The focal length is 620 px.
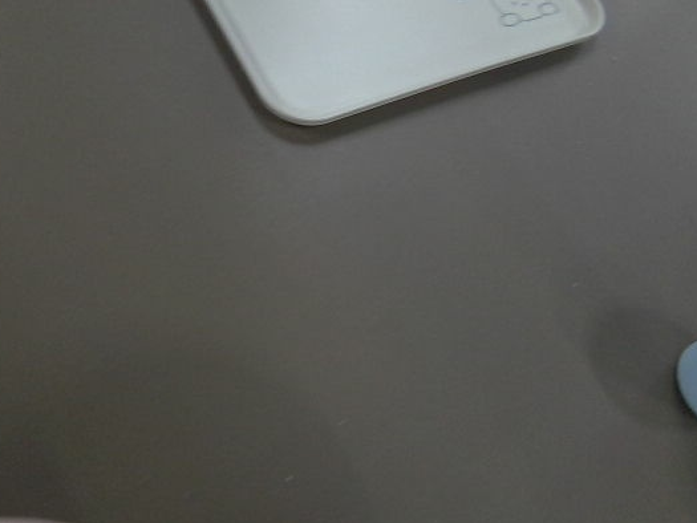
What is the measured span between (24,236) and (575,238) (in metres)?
0.349

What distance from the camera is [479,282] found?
399 mm

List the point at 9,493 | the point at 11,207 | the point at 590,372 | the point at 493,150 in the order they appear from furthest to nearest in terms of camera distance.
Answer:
1. the point at 493,150
2. the point at 590,372
3. the point at 11,207
4. the point at 9,493

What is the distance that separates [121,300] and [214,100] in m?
0.148

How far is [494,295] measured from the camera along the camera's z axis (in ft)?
1.304

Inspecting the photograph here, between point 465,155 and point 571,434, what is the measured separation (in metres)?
0.193

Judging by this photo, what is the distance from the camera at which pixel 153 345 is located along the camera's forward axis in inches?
13.17

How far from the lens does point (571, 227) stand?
1.419 ft

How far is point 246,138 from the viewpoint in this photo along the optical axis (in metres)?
0.397

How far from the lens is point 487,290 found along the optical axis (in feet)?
1.306

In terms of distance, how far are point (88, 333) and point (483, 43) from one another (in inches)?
13.92

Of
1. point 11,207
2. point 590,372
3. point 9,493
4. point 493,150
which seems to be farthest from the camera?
point 493,150

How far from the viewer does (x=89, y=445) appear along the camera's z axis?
0.309 meters

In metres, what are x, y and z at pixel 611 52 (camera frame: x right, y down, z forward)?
(0.214, -0.171, 0.510)

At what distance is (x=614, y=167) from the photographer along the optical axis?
0.463 m

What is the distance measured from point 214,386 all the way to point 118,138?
16.5 cm

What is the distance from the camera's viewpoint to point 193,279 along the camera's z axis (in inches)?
13.93

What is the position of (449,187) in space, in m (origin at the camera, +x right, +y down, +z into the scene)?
(0.068, -0.050, 0.421)

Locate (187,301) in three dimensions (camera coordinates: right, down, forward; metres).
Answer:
(-0.091, 0.023, 0.348)

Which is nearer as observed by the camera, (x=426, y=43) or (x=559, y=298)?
(x=559, y=298)

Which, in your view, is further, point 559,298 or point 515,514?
point 559,298

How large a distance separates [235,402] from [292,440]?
3.7cm
